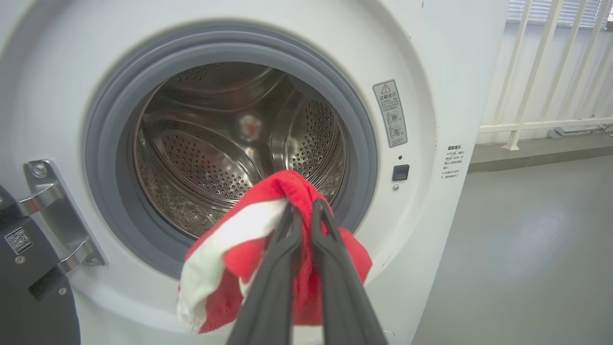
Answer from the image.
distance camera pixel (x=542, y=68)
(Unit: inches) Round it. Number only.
46
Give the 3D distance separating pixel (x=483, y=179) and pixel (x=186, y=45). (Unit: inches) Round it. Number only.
56
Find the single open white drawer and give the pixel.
not in view
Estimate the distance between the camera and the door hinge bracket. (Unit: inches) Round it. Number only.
9
